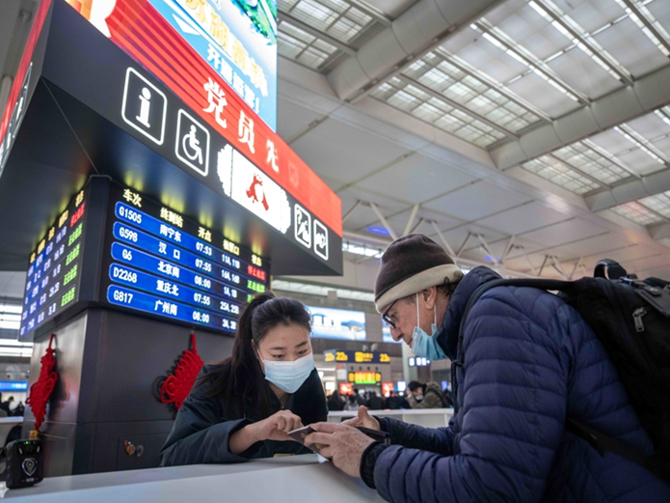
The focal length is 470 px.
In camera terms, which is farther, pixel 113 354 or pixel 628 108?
pixel 628 108

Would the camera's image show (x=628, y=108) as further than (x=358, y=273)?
No

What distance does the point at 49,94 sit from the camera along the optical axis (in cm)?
200

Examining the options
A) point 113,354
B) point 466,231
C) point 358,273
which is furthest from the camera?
point 358,273

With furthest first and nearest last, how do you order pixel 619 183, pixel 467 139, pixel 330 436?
pixel 619 183, pixel 467 139, pixel 330 436

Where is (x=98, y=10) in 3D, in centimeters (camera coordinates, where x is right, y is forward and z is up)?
(-118, 231, 121)

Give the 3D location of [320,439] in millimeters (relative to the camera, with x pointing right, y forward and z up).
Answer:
(-37, 1174, -473)

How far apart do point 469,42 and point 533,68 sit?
127 cm

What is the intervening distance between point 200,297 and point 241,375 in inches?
70.7

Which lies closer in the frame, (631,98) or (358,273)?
(631,98)

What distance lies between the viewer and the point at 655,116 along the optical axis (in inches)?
330

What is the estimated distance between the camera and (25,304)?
4360mm

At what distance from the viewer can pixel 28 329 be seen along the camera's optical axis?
409 centimetres

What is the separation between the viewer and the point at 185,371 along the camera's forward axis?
3.48m

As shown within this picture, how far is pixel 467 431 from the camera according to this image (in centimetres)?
101

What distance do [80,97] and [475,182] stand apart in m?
8.70

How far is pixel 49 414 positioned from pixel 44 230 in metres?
1.56

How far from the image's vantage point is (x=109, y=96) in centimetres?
223

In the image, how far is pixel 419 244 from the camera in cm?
143

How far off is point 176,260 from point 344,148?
5355 millimetres

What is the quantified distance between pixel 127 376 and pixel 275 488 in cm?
242

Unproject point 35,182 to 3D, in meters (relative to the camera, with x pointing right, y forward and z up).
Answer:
(-1.95, 3.00, 0.45)

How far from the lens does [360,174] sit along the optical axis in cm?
928
